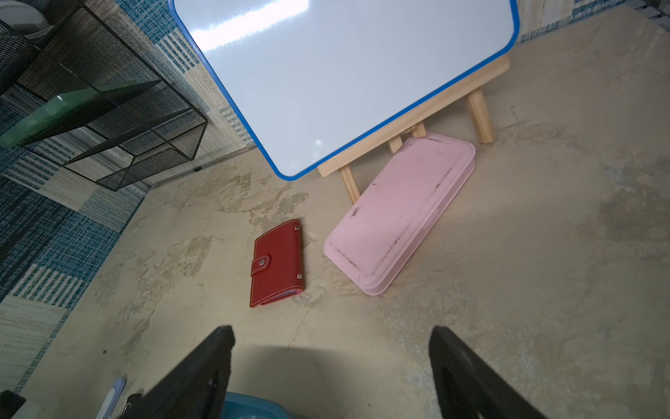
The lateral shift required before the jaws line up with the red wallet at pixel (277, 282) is 7 centimetres left.
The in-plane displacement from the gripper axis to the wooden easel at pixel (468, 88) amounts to 14 centimetres right and 8 centimetres up.
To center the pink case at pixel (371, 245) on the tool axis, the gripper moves 4 centimetres right and 6 centimetres down.
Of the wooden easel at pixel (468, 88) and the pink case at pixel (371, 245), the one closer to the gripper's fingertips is the pink case.
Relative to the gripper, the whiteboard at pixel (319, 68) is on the left.
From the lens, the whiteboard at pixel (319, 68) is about 25 centimetres away.
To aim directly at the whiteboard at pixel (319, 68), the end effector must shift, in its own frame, up.
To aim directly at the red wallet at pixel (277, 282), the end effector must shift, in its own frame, down.
